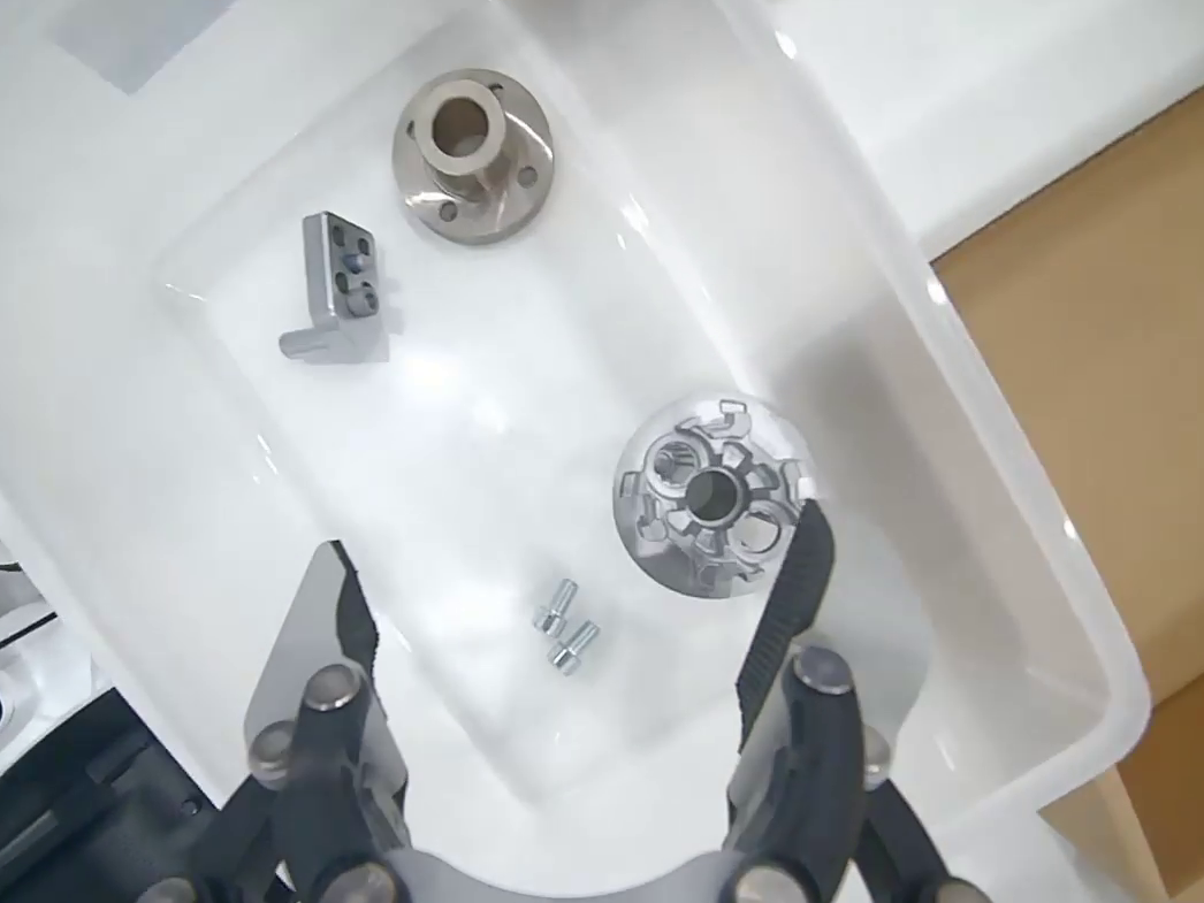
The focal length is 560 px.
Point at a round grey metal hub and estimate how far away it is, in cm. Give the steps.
Pixel: (472, 144)
Edges: (446, 74), (501, 238)
Size in the image = sqrt((501 - 446)**2 + (238 - 74)**2) = 173 px
True size ~ 5.5 cm
Distance from the camera = focal length * true size / size in the image = 560 * 5.5 / 173 = 17.8 cm
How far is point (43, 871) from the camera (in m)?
0.524
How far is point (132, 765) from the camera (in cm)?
58.3
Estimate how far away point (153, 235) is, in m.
0.192
